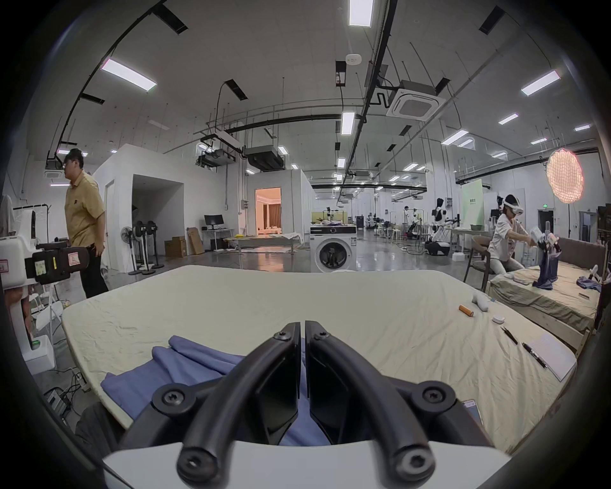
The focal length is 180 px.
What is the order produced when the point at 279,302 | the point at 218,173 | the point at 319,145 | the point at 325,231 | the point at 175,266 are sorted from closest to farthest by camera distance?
the point at 279,302
the point at 325,231
the point at 175,266
the point at 218,173
the point at 319,145

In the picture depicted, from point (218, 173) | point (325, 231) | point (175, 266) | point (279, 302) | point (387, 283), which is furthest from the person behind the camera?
point (218, 173)

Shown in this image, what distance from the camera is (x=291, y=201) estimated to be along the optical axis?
7.197 metres

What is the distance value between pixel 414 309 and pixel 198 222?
6.510 m

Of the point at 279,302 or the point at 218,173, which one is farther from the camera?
the point at 218,173

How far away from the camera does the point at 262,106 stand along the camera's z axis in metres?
5.285

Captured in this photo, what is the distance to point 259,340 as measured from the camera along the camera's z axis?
469mm

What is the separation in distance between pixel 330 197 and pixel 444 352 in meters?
8.565

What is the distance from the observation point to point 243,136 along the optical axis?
19.963ft

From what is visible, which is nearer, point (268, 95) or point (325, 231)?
point (325, 231)

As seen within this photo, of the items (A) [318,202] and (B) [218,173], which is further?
(A) [318,202]

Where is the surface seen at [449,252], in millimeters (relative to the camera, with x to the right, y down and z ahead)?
(4244, 217, 4230)

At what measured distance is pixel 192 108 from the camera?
14.724 feet

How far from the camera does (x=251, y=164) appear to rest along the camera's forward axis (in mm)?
6199

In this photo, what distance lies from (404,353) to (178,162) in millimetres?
6486

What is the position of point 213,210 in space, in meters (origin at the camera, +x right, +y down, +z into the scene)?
(-3.533, -1.330, 6.299)

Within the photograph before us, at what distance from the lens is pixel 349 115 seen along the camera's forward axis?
344.6 centimetres

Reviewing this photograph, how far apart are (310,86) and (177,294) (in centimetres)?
643.9

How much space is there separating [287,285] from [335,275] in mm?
329

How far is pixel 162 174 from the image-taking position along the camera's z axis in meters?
3.846

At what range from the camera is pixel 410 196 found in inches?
305.14

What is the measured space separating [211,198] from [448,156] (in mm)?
9557

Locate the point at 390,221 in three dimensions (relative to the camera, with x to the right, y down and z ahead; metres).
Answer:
(3.951, -1.093, 7.789)
